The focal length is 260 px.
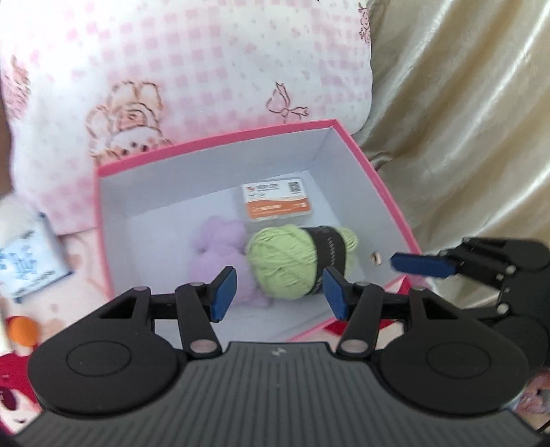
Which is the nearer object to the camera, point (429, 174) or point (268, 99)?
point (268, 99)

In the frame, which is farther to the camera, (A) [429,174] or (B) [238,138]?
(A) [429,174]

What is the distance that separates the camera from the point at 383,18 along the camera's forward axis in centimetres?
46.3

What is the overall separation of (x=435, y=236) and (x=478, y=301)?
211 mm

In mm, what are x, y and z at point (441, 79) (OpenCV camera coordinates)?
(394, -320, 461)

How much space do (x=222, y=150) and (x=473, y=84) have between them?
1.733 feet

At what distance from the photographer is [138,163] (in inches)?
8.73

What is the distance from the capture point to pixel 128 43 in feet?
0.660

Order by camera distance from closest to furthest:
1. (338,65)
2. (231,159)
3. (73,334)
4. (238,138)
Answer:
(73,334)
(238,138)
(231,159)
(338,65)

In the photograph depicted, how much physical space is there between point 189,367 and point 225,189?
29.9 centimetres

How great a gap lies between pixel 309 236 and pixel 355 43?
1.125 ft

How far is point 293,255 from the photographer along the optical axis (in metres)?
0.239

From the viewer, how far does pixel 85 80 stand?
191mm

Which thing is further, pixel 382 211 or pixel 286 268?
pixel 382 211

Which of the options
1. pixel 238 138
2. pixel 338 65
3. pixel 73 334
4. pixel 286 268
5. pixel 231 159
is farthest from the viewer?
pixel 338 65

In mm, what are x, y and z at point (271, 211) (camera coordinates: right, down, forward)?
(-7, -1, 304)

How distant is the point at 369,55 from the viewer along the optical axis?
402mm

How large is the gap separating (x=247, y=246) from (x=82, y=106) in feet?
0.809

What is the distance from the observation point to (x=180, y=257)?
0.286m

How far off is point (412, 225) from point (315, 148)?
0.401 metres

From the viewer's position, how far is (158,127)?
0.857 ft

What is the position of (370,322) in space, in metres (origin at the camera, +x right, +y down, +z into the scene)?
(0.029, 0.034, 0.070)

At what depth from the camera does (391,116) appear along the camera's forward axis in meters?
0.617
